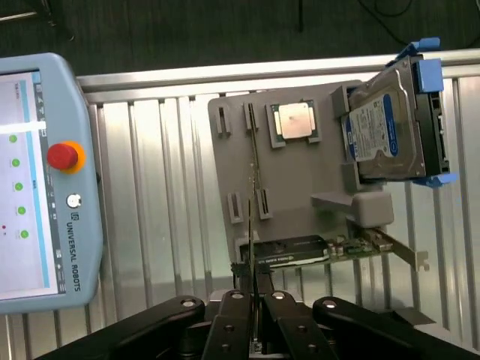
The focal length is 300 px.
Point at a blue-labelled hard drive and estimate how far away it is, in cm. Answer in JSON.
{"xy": [386, 127], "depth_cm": 27.9}
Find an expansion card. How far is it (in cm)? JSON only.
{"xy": [322, 251], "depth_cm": 31.1}
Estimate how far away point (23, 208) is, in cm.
34.2
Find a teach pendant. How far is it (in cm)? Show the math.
Location: (37, 181)
Edge pixels: (51, 53), (51, 309)
Span in pixels = 309 - 53 = 256 px
True span ≈ 29.6 cm
Depth = focal length × true span / span in pixels = 300 × 29.6 / 256 = 34.7 cm
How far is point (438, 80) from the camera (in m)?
0.233
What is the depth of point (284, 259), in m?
0.309
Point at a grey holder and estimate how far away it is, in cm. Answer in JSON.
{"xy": [300, 181], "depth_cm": 38.1}
